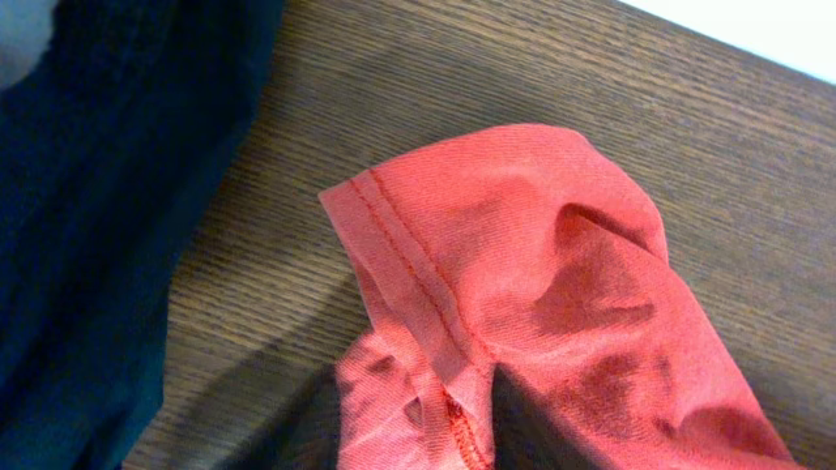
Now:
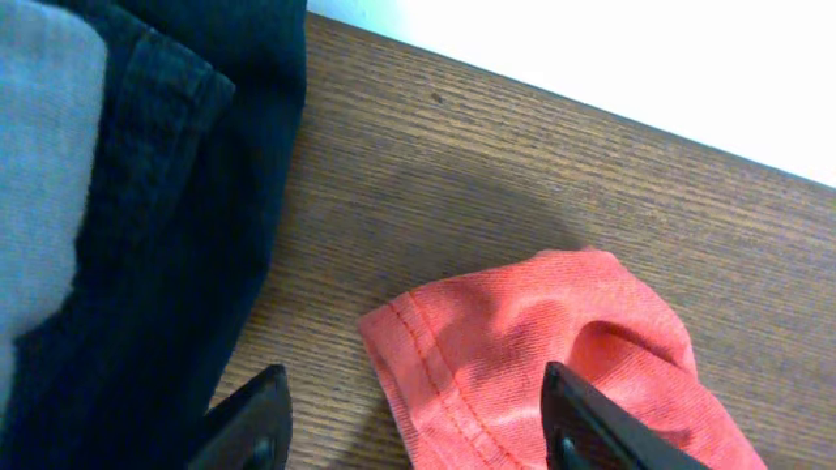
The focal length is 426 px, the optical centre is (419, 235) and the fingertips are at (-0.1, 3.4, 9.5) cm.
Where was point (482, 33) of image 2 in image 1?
out of view
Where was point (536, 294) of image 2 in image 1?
[496, 164]
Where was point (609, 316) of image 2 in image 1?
[577, 194]
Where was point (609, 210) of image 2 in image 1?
[604, 100]
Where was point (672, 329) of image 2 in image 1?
[641, 208]
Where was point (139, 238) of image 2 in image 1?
[128, 54]
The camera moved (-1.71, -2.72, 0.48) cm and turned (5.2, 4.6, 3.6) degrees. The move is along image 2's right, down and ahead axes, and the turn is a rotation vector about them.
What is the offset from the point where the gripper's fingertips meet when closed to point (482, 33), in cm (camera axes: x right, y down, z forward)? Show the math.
In image 1: out of view, so can't triangulate
Depth ~ 13.0 cm
Right of the camera = (x - centre x) * depth / focal length = (482 - 419) * 13.0 / 426 = 1.9 cm
Down from the camera = (y - centre y) * depth / focal length = (33 - 235) * 13.0 / 426 = -6.2 cm
From the fingertips = (right, down, depth) - fingertips = (1.9, -6.2, 13.0) - (-0.1, 3.4, 9.5) = (2.0, -9.6, 3.5) cm
Between the fingers? no
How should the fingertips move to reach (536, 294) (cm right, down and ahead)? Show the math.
In image 1: (496, 164)
Lens distortion: small
With the camera's turn undone = (496, 164) rotated by (-5.2, -4.6, -3.6) degrees = (457, 200)
Disparity in y = 200 - 294 = -94 px
Pixels from centre = 200 - 235 = -35 px
Depth = (focal length * move down - pixels from centre * move ahead) / disparity = (426 * (-2.72) - (-35) * 0.48) / (-94) = (-1158.72 - (-16.8)) / (-94) = -1141.92 / (-94) = 12.1 cm
Right of the camera = (x - centre x) * depth / focal length = (536 - 419) * 12.1 / 426 = 3.3 cm
Down from the camera = (y - centre y) * depth / focal length = (294 - 235) * 12.1 / 426 = 1.7 cm
From the fingertips = (right, down, depth) - fingertips = (3.3, 1.7, 12.1) - (-0.1, 3.4, 9.5) = (3.4, -1.7, 2.6) cm
Between the fingers? no
